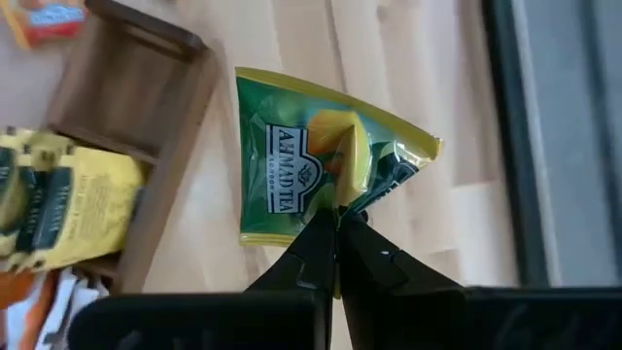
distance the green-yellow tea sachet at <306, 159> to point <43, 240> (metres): 0.15
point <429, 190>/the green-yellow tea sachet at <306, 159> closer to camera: green-yellow tea sachet at <306, 159>
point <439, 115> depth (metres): 0.28
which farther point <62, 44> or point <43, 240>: point <62, 44>
